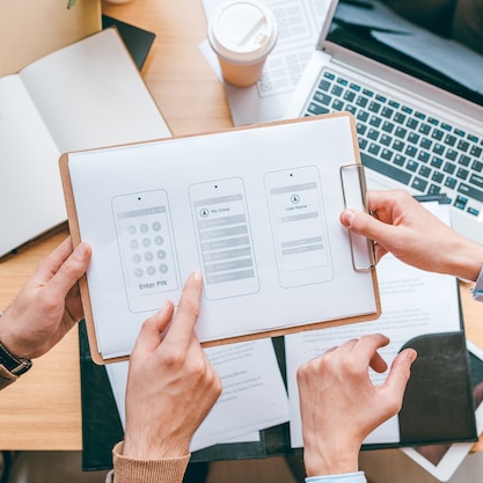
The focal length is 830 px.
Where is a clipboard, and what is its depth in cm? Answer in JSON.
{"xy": [195, 239], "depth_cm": 91.5}
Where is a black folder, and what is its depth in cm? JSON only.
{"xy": [417, 412], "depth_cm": 106.6}
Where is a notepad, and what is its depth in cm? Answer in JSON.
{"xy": [35, 137], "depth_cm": 109.0}
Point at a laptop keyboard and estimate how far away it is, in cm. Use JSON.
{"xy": [414, 144], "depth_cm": 110.9}
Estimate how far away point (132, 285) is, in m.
0.913
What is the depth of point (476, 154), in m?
1.104
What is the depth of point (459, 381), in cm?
107.0
